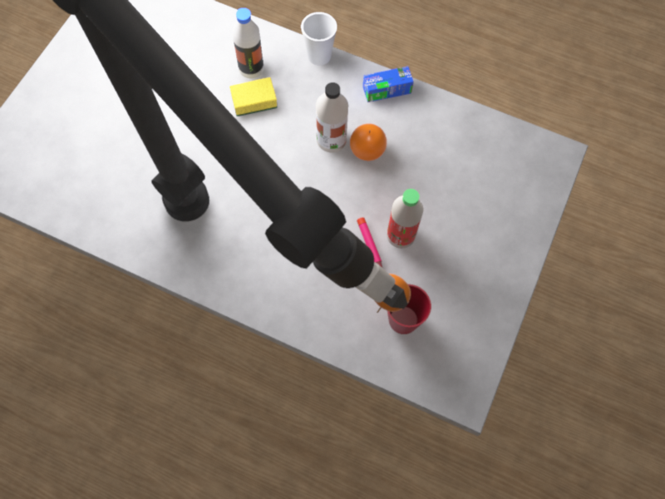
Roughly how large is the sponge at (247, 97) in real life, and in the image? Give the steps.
Physical span ≈ 9.2 cm
Edge pixels: (233, 101), (274, 92)
Span in pixels = √((274 − 233)² + (101 − 92)²) = 42 px
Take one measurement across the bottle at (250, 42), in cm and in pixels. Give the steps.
Physical span ≈ 5.4 cm
Edge pixels: (235, 44), (260, 41)
Span in pixels = √((260 − 235)² + (44 − 41)²) = 25 px
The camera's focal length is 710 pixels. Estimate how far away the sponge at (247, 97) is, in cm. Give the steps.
Depth = focal length × physical span ÷ span in pixels = 710 × 9.2 ÷ 42 = 155.5 cm
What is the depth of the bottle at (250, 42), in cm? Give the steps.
Depth = focal length × physical span ÷ span in pixels = 710 × 5.4 ÷ 25 = 153.4 cm
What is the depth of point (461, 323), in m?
1.395
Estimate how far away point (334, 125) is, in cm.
143.6
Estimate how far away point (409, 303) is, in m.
1.384
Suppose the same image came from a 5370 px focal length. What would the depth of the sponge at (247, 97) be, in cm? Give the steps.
Depth = focal length × physical span ÷ span in pixels = 5370 × 9.2 ÷ 42 = 1176.3 cm
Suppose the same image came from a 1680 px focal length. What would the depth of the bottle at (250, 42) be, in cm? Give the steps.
Depth = focal length × physical span ÷ span in pixels = 1680 × 5.4 ÷ 25 = 362.9 cm
